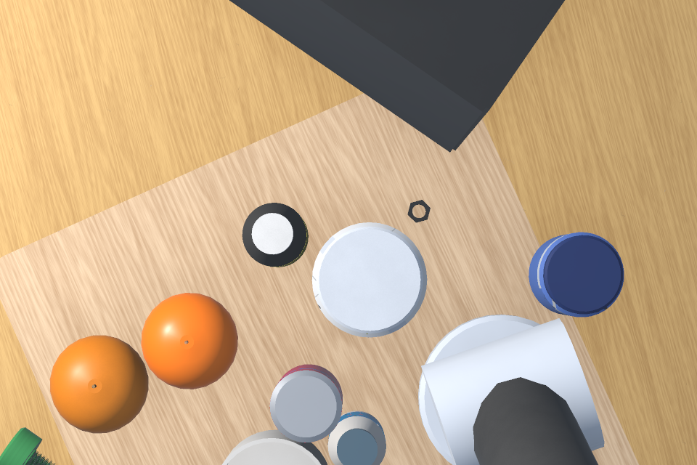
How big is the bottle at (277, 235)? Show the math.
Real size ≈ 4.9 cm
Opposite edges: (242, 235), (308, 235)
Apparent size = 308 − 242 = 66 px
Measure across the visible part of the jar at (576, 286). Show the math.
Real size ≈ 6.1 cm
Opposite edges: (576, 232), (576, 316)
Apparent size = 316 − 232 = 84 px
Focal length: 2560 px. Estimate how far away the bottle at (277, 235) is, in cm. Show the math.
Depth = focal length × real size / apparent size = 2560 × 4.9 / 66 = 190.1 cm
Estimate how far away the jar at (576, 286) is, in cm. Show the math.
Depth = focal length × real size / apparent size = 2560 × 6.1 / 84 = 185.9 cm
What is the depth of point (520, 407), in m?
1.768
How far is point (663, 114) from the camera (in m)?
2.012
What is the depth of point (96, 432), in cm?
196.5
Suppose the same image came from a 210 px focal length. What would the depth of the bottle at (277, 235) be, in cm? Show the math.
Depth = focal length × real size / apparent size = 210 × 4.9 / 66 = 15.6 cm
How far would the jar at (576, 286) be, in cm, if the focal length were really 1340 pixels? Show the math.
Depth = focal length × real size / apparent size = 1340 × 6.1 / 84 = 97.3 cm
